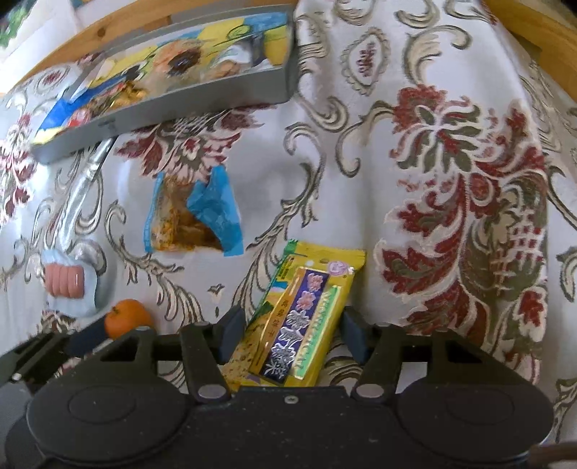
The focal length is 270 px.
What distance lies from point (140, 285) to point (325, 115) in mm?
208

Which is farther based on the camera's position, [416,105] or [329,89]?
[329,89]

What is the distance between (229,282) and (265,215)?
2.32 inches

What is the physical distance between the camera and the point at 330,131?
201 mm

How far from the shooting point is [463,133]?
12.5 centimetres

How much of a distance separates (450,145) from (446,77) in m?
0.053

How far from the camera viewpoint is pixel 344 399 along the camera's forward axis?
54mm

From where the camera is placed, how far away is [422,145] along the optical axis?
143mm

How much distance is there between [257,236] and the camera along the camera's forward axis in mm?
209

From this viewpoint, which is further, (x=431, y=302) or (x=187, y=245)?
(x=187, y=245)

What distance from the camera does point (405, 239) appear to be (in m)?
0.150

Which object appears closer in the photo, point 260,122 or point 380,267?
point 380,267

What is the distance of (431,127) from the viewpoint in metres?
0.138

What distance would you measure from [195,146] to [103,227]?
0.385 feet

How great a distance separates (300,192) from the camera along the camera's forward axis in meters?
0.206

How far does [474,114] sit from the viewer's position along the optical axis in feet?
0.390

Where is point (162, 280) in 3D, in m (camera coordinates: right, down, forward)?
(-0.106, 0.026, 0.202)

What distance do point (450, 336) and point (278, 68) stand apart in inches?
8.44

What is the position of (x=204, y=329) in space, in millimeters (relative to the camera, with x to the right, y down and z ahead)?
(-32, 30, 93)

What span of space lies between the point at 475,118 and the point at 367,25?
16.0 cm

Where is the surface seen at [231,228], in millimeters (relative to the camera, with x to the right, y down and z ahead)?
(-47, -16, 206)
